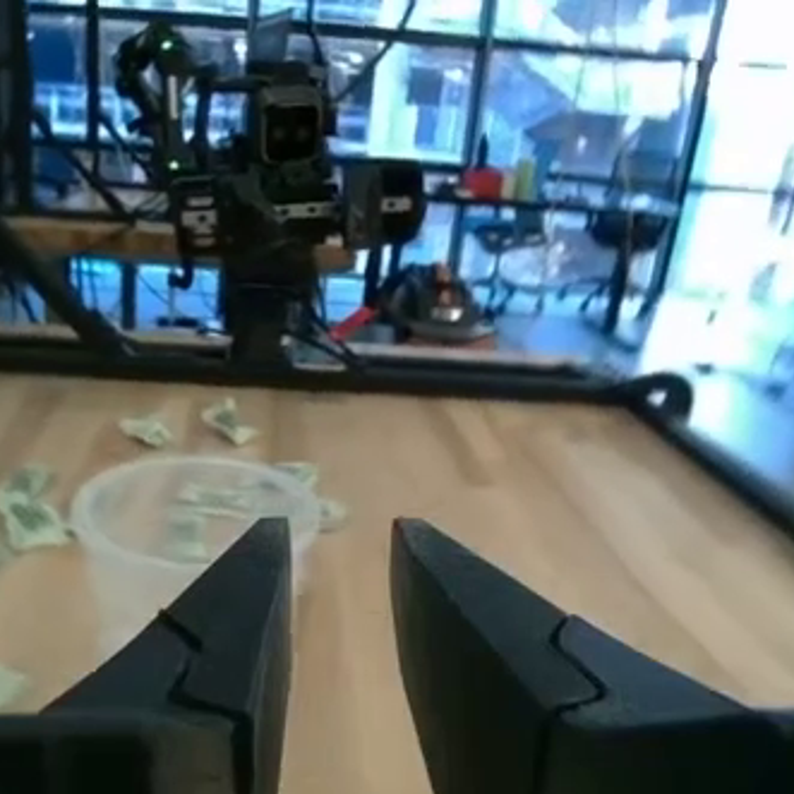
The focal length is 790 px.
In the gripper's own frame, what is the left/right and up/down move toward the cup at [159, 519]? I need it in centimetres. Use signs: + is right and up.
-7.0, -11.7
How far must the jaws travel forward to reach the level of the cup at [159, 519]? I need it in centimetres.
23.9
